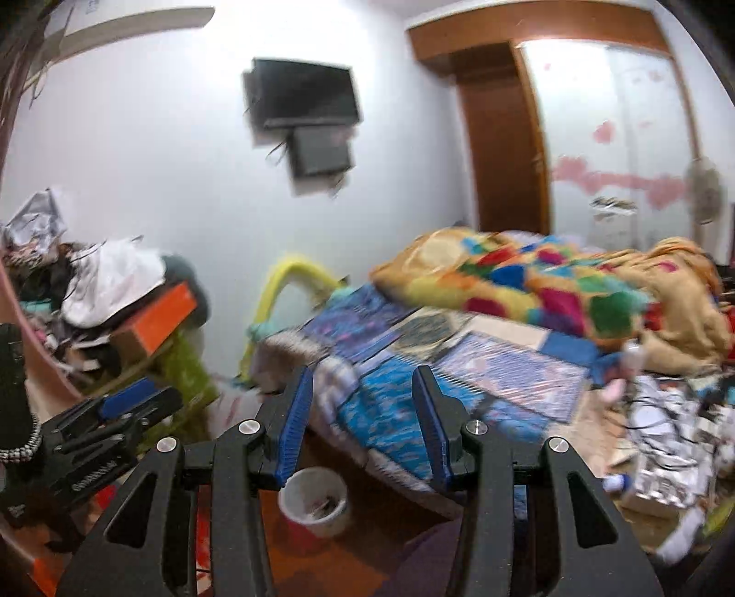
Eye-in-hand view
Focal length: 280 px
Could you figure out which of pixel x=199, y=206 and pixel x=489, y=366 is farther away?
pixel x=199, y=206
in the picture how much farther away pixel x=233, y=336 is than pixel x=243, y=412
~26.0 cm
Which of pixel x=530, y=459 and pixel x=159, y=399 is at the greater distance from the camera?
pixel x=159, y=399
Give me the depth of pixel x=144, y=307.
~66.1 cm
